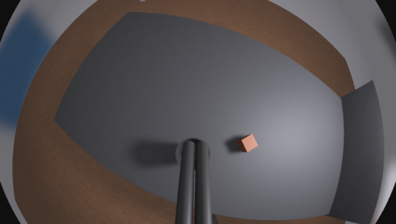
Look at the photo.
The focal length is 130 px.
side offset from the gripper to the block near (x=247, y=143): 13.8 centimeters right
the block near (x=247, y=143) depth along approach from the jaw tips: 16.1 centimeters
